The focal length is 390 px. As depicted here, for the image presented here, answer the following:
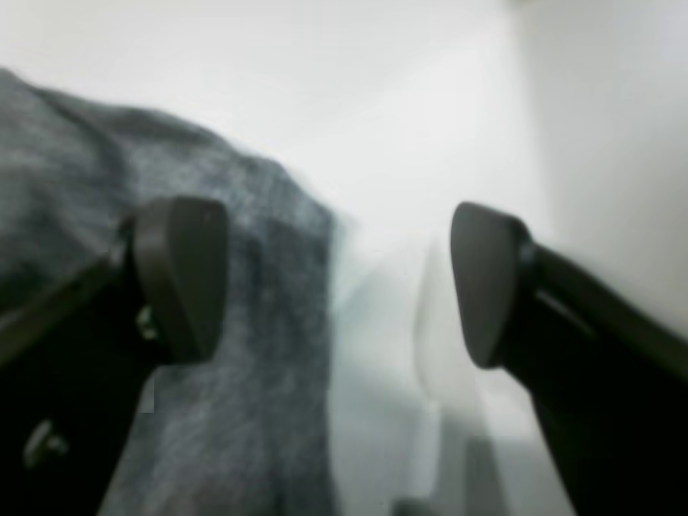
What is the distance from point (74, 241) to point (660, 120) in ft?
0.642

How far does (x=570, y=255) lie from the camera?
0.437ft

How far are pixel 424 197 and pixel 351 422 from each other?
0.079m

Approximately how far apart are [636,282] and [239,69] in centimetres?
15.5

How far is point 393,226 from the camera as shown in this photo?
0.441ft

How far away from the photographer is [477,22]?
0.141 m

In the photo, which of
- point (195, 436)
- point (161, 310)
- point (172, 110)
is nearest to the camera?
point (161, 310)

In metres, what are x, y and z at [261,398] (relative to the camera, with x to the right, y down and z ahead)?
(-0.023, 0.039, 0.108)

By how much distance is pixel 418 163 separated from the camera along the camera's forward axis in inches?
5.37

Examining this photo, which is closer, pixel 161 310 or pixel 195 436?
pixel 161 310

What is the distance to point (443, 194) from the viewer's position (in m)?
0.135

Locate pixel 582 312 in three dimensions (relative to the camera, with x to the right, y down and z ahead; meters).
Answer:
(0.038, 0.009, 0.063)

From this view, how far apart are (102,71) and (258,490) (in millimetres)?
149

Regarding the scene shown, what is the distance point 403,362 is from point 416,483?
39 millimetres

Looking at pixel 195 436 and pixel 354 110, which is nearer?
pixel 195 436

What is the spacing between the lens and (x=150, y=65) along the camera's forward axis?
0.459 ft

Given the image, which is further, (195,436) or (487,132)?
(487,132)

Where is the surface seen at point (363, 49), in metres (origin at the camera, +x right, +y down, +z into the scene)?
(0.007, -0.075, 0.140)

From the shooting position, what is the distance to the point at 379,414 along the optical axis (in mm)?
129

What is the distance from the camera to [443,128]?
0.451 ft

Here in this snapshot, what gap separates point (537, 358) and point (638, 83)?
124 millimetres

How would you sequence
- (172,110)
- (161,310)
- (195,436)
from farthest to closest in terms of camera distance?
(172,110)
(195,436)
(161,310)

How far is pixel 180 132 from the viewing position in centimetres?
12.6
